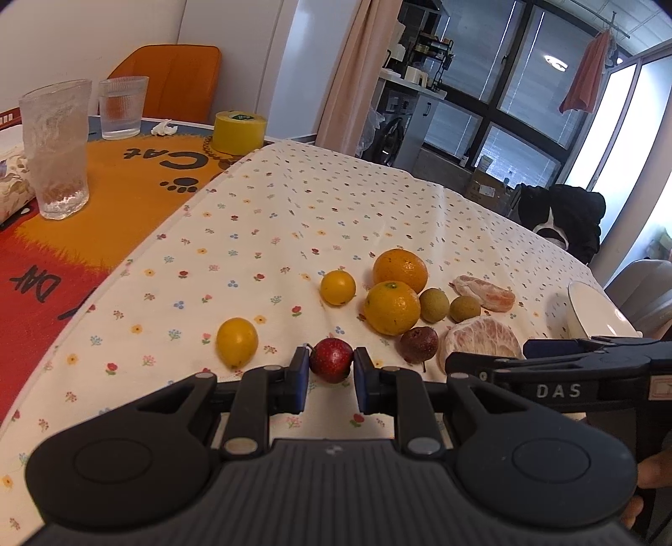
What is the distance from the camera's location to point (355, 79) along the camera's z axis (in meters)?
1.03

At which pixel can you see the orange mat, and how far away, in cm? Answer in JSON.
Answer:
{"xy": [126, 181], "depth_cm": 28.8}

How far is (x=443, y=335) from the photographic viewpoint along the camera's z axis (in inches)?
9.46

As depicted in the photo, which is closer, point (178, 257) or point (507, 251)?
point (178, 257)

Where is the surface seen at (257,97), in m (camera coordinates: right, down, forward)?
(-0.232, -0.560, 0.814)

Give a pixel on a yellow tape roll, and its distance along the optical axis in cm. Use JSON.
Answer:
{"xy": [238, 132], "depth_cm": 39.0}

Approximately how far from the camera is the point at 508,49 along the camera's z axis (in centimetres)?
183.2

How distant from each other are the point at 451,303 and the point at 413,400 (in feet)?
0.64

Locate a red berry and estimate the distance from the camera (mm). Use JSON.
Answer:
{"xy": [332, 359], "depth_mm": 145}

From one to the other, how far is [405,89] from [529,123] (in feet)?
4.55

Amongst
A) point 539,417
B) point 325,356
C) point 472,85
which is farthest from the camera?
point 472,85

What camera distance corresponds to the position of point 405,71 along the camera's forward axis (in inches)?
63.85

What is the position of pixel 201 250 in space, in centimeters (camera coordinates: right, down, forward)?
(-10.5, -2.4, 23.2)

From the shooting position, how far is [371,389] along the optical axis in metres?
0.10

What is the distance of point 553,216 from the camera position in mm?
1044

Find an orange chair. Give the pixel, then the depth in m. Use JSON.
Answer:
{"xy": [177, 80], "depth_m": 0.764}

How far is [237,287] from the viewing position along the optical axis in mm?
213

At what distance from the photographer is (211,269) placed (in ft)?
0.72

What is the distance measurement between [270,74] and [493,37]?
2.49 m

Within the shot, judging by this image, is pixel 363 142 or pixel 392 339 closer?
pixel 392 339

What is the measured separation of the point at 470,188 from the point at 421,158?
1.934 feet
